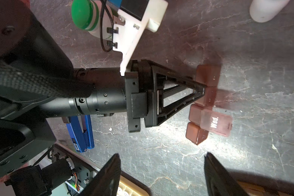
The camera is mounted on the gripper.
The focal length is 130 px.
Q: Am I to the right of the green-capped bottle located at (83, 15), meaning I should slide left? (Y/N)
A: Y
Q: Does the white bottle located at (266, 4) lie on the left-hand or right-hand side of the gripper? Reply in plain English.
A: Measured against the claw, the white bottle located at (266, 4) lies right.
Q: Along the approach axis only, how far from the fingertips to the green-capped bottle located at (83, 15)? Reply in plain English.
A: The approach depth from the fingertips to the green-capped bottle located at (83, 15) is about 140 mm.
Q: According to the camera on the gripper, do we move up or down to point at the green-capped bottle located at (83, 15)? Reply in plain English.
A: Aiming the end effector at the green-capped bottle located at (83, 15) requires, in the camera image, a move up.
Q: In the approach direction, what's the distance between the fingertips and the white bottle located at (266, 4)? Reply in plain English.
A: Depth-wise, along the approach, the white bottle located at (266, 4) lies in front of the fingers by 103 mm.
